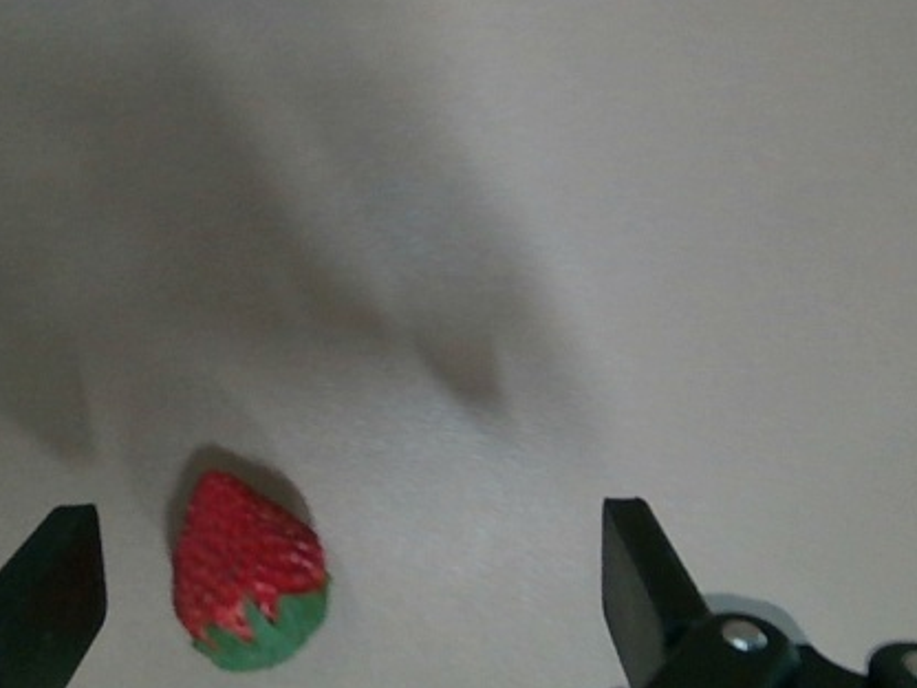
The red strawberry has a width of 3.2 cm.
